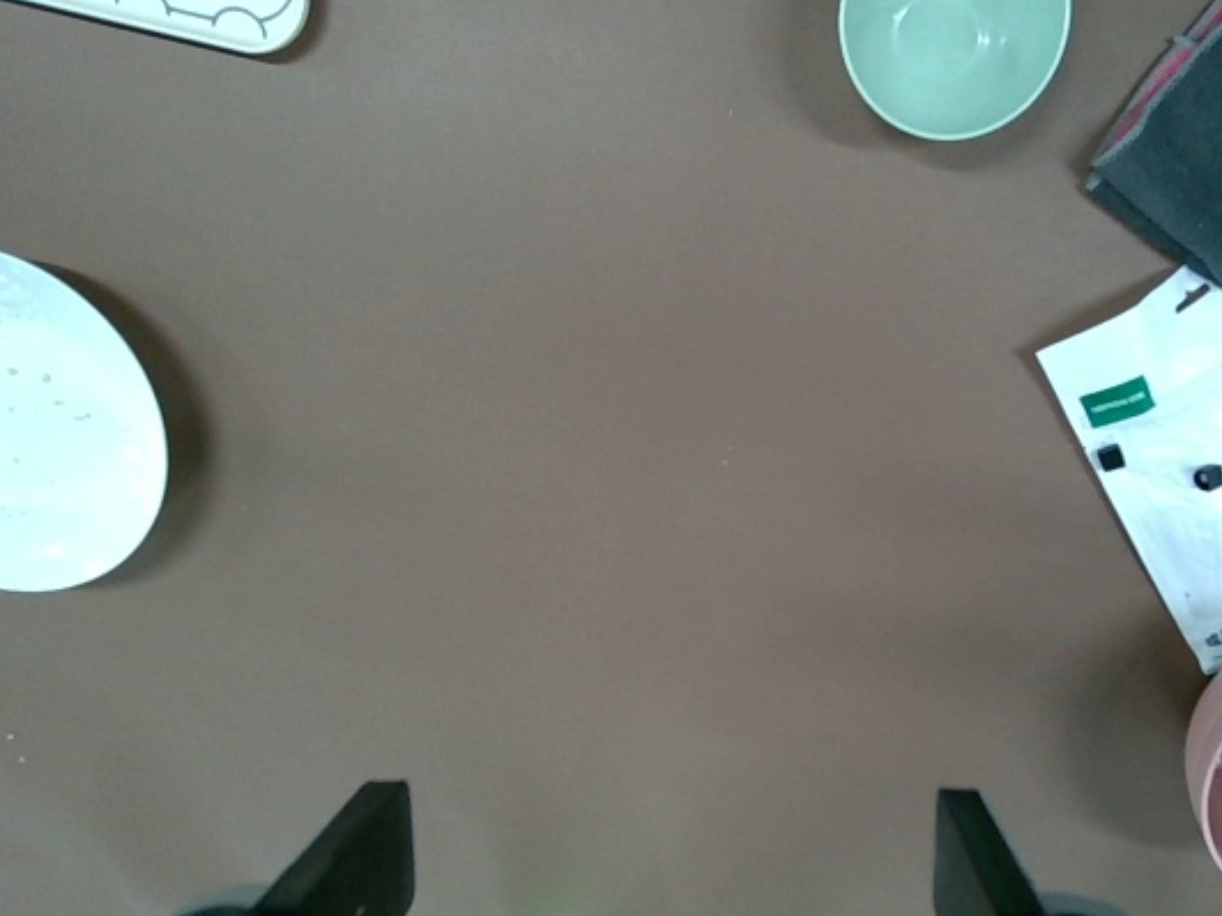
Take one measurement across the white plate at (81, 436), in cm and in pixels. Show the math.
True span ≈ 18.7 cm
Opposite edges: (82, 298), (82, 583)
Span in pixels = 583 − 298 = 285 px
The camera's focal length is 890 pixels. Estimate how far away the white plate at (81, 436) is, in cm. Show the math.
Distance = focal length × true span / span in pixels = 890 × 18.7 / 285 = 58.4 cm
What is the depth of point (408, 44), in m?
0.52
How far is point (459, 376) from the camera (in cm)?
57.5
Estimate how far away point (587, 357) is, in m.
0.57
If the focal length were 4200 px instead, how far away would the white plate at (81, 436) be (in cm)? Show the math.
Distance = focal length × true span / span in pixels = 4200 × 18.7 / 285 = 275.6 cm
